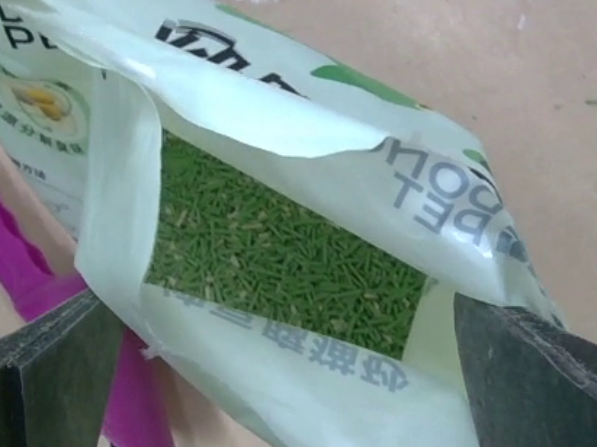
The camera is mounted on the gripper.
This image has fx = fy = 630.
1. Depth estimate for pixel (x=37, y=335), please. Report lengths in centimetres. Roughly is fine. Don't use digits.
eleven centimetres
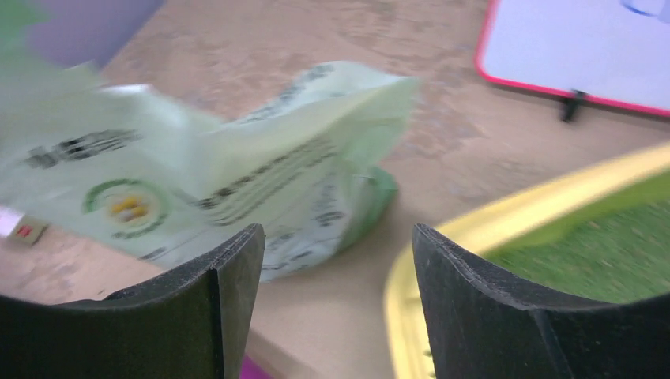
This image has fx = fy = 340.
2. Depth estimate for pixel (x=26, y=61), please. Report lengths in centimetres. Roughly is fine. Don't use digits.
fifteen centimetres
